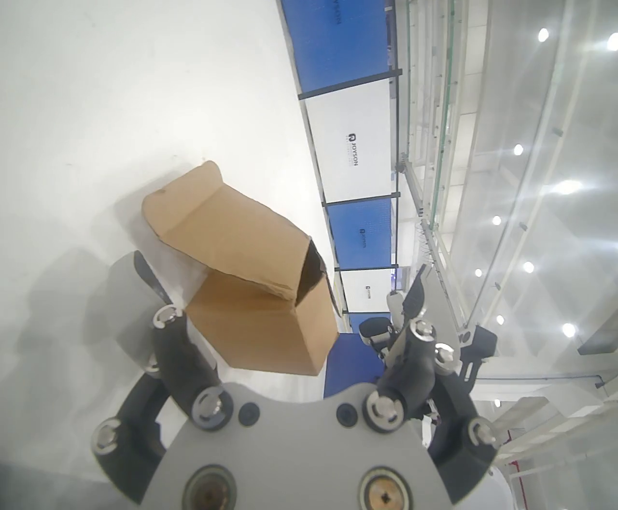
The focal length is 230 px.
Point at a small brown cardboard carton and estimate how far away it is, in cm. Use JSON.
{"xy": [262, 307], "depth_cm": 14.4}
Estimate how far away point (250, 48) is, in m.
0.285
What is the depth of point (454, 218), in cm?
563.5
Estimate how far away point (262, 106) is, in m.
0.313
